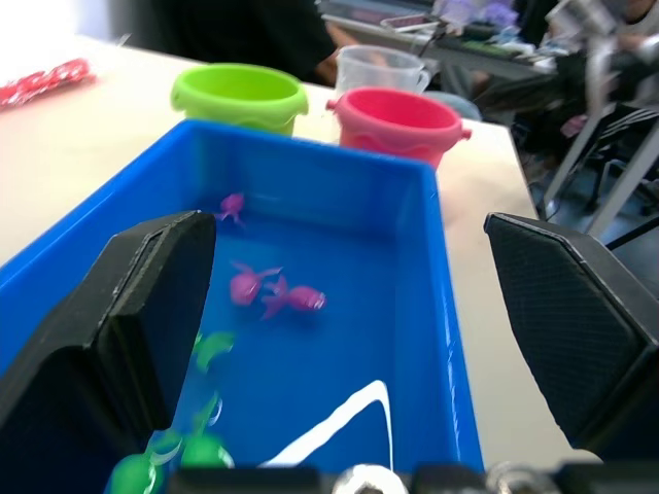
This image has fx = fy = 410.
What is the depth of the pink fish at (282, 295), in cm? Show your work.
True size ≈ 3.5 cm
Opposite edges: (261, 299), (315, 290)
Apparent size = sqrt((315 - 261)^2 + (299 - 290)^2) = 55 px
Distance from the camera = focal length * true size / apparent size = 410 * 3.5 / 55 = 26.1 cm
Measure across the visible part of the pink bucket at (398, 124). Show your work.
True size ≈ 12.8 cm
Opposite edges: (327, 107), (460, 139)
Apparent size = sqrt((460 - 327)^2 + (139 - 107)^2) = 137 px
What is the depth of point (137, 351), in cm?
5.9
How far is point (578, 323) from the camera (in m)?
0.066
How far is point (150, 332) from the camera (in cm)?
6.1
